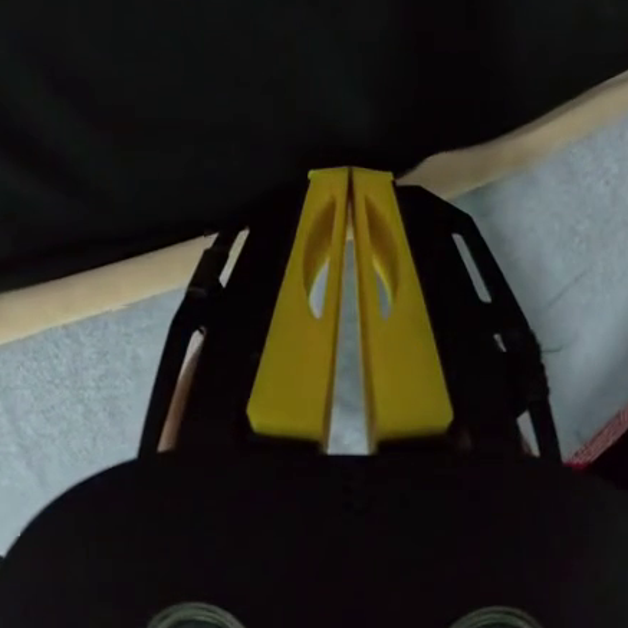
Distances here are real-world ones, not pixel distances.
The segment joining the spot at (614, 213) and the spot at (91, 462) has a length of 309 mm.
The depth of the spot at (539, 62) minus the depth of the spot at (398, 428) comes out to 83 mm.
In this image, the depth of the spot at (516, 29) is roughly 145 mm.
